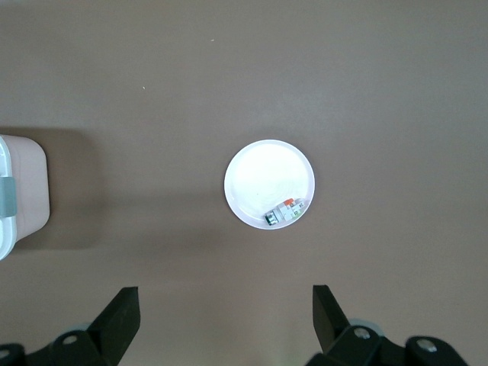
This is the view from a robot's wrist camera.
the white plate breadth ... 0.187 m.
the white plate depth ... 0.618 m.
